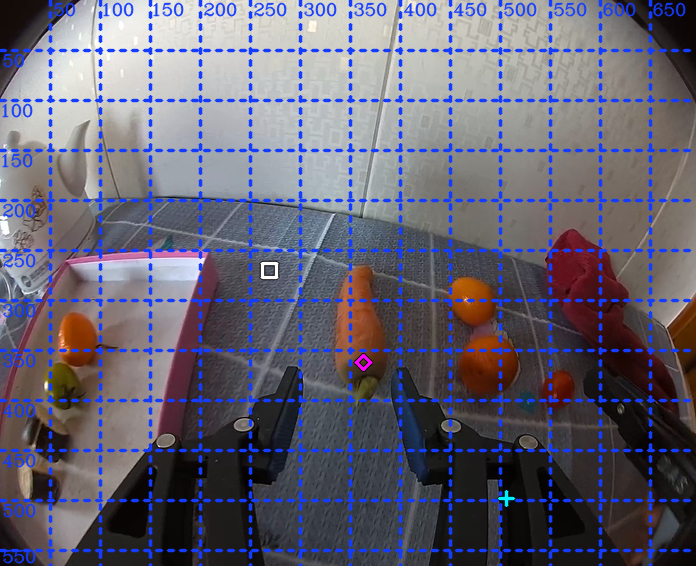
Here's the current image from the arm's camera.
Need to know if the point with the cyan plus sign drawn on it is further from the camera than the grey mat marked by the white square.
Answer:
No.
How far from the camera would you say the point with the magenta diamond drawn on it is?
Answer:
Around 140 mm.
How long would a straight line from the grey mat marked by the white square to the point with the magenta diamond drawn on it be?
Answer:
It comes to 113 mm.
